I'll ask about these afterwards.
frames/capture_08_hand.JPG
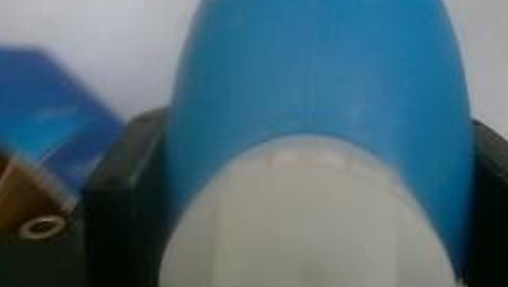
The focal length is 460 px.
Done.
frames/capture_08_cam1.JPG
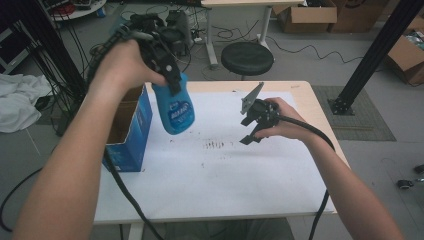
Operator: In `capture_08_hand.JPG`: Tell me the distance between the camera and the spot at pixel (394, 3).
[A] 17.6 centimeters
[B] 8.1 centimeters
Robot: [B] 8.1 centimeters
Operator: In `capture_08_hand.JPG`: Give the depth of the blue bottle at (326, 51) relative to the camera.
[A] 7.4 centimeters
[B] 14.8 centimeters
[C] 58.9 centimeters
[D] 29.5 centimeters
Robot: [A] 7.4 centimeters
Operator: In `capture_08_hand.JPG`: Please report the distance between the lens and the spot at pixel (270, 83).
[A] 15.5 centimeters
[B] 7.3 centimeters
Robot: [B] 7.3 centimeters
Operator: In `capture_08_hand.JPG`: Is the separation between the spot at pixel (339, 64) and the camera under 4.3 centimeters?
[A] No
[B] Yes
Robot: [A] No
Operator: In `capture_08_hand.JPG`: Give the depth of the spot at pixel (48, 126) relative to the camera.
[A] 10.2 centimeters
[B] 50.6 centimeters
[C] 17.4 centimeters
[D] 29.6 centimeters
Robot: [D] 29.6 centimeters
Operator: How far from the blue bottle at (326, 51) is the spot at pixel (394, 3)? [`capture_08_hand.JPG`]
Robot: 1.8 centimeters
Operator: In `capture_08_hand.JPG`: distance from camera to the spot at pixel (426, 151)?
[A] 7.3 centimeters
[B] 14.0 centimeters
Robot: [A] 7.3 centimeters
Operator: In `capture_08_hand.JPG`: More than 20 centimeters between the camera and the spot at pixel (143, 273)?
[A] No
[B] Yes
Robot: [A] No
